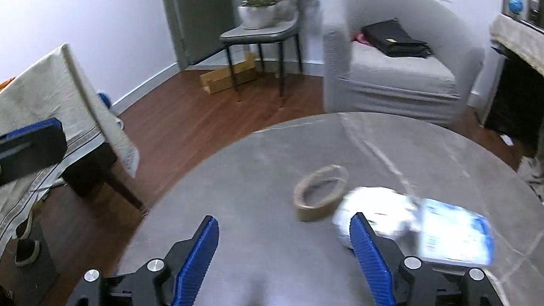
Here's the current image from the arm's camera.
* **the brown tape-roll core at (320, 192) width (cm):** 4.3
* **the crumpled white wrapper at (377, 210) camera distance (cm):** 15.4
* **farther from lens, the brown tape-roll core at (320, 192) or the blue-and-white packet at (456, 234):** brown tape-roll core
